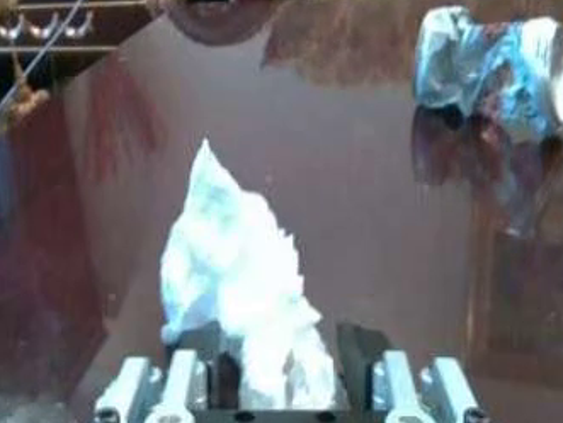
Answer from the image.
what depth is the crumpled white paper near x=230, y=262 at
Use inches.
The depth is 8.3 inches.
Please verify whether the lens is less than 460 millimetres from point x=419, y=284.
yes
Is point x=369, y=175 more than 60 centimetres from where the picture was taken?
no
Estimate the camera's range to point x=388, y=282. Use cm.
Close to 25.3 centimetres.
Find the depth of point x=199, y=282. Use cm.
21.1 centimetres or so.
